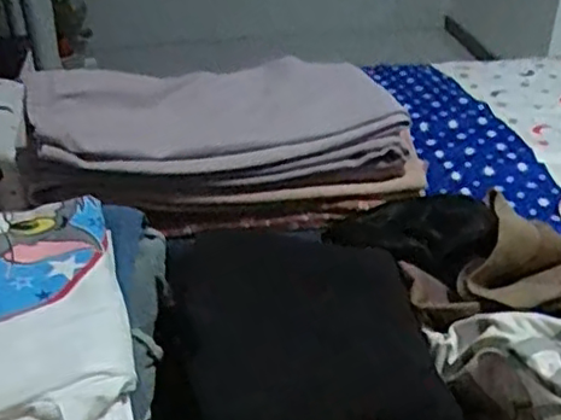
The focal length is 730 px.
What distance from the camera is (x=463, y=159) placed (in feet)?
3.740

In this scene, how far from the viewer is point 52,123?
2.870 ft

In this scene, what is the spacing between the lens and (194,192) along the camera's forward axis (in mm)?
881

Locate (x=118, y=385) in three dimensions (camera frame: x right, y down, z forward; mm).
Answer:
(-124, 134, 557)

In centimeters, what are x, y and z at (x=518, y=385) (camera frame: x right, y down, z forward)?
(20.5, 15.2, 63.8)

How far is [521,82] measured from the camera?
140.0cm

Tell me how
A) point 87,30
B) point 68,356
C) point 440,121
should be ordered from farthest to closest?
point 87,30 → point 440,121 → point 68,356

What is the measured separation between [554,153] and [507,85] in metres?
0.275

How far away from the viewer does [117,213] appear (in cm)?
75.8

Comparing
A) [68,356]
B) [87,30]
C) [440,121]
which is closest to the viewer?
[68,356]

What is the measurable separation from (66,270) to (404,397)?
0.312 meters

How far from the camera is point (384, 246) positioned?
825 millimetres

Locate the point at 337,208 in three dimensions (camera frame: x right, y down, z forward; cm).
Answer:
(7.0, -0.2, 91.3)

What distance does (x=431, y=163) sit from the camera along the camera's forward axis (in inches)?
42.83

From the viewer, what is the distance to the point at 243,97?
0.977m

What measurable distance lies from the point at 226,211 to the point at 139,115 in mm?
163

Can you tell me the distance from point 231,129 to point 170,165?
0.496 feet

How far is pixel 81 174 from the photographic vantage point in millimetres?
843

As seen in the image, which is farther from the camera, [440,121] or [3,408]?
[440,121]

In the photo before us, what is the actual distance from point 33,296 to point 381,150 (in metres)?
0.452

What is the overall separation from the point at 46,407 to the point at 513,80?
1155 mm

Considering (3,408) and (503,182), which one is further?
(503,182)

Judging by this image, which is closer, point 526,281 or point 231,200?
point 526,281
